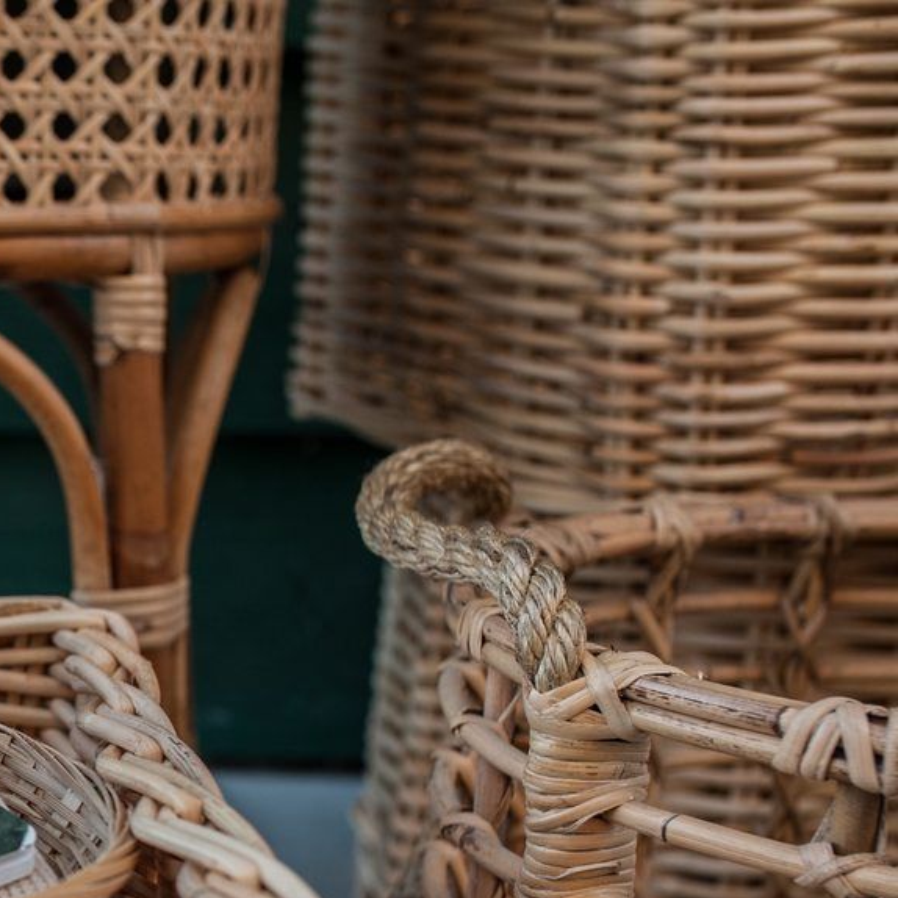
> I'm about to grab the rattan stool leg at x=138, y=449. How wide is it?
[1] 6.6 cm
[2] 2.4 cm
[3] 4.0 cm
2
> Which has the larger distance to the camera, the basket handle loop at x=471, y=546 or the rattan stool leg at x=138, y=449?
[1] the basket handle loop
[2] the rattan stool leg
2
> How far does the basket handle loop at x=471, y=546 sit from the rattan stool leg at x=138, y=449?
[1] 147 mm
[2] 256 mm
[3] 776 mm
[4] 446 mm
2
